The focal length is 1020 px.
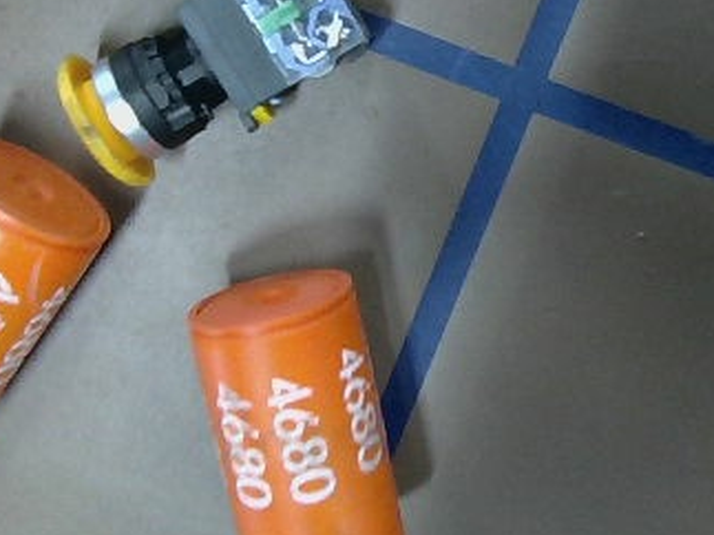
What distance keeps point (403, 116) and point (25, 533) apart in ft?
0.587

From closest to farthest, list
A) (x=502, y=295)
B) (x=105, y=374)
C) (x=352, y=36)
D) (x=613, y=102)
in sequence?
(x=352, y=36), (x=613, y=102), (x=502, y=295), (x=105, y=374)

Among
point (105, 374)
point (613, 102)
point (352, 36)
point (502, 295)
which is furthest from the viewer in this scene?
point (105, 374)

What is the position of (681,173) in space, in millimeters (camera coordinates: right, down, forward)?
(92, -26, 283)

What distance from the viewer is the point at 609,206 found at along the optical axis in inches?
11.33

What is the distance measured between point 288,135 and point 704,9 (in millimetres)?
121

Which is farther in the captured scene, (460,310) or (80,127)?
(460,310)

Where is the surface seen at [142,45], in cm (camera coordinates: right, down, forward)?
(-5.5, -5.7, 26.5)

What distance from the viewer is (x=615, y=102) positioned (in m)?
0.279

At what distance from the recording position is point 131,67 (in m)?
0.262

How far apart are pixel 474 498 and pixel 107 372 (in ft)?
0.388

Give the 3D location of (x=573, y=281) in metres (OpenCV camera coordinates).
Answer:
(0.063, 0.004, 0.296)

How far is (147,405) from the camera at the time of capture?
0.322 metres

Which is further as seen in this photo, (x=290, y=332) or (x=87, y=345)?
(x=87, y=345)

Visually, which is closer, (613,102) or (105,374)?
(613,102)

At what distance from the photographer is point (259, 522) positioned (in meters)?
0.281

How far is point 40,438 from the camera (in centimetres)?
32.8

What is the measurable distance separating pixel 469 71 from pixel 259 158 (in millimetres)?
65

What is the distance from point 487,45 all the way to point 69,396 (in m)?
0.165

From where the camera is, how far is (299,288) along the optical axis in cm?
28.4

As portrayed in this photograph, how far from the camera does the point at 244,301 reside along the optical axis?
28.3cm

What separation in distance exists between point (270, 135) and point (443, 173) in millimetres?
50

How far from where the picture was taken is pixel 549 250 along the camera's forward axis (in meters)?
0.294
